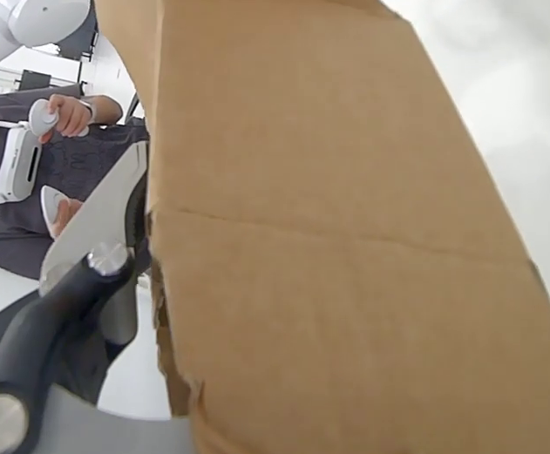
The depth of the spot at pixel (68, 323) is 7.0 centimetres.
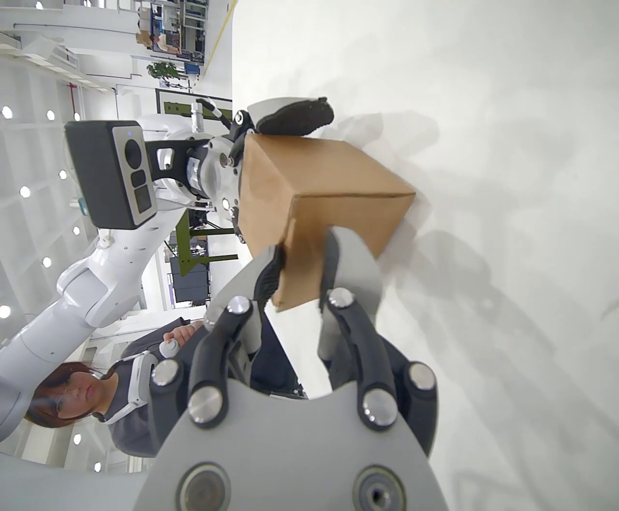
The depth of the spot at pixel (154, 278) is 510.2 centimetres.
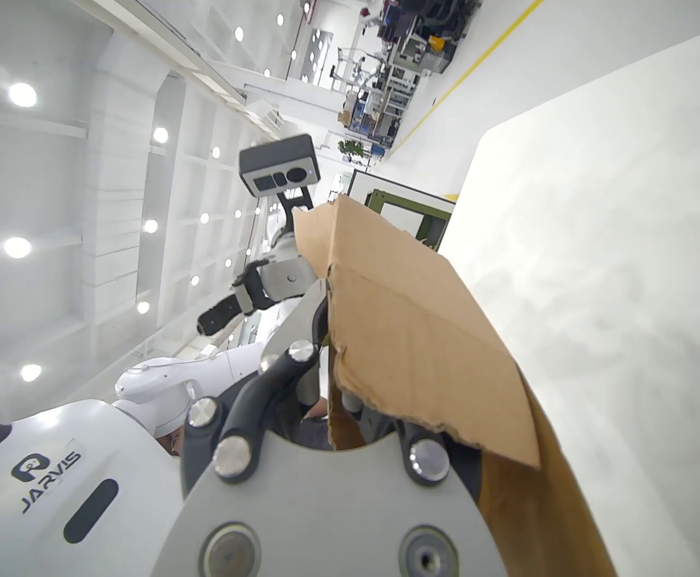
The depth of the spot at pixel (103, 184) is 346.9 centimetres.
